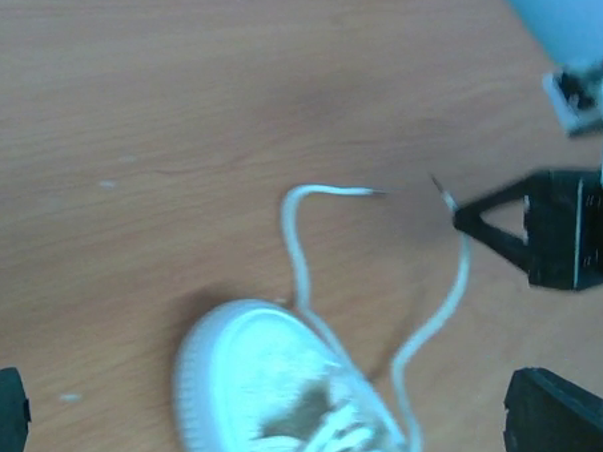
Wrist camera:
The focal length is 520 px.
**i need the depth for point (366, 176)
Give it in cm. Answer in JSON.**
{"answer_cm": 44.5}

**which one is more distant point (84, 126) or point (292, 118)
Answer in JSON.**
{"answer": "point (292, 118)"}

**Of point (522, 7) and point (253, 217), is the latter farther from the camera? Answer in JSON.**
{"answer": false}

